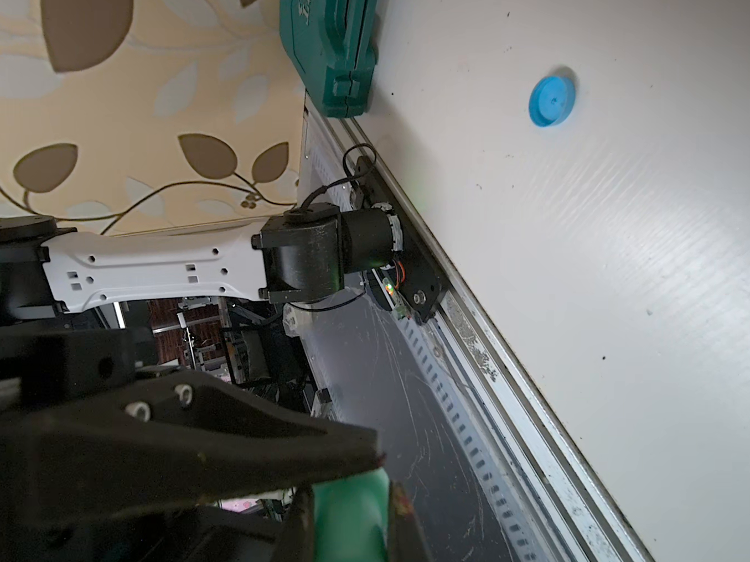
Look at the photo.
The real width of the blue cap located at column 551, row 100 is roughly 2.5 cm.
Measured point to point, the blue cap located at column 551, row 100 and the stamp located at column 351, row 543 are 23.3 cm apart.
Between the blue cap located at column 551, row 100 and the stamp located at column 351, row 543, the lens is nearest to the stamp.
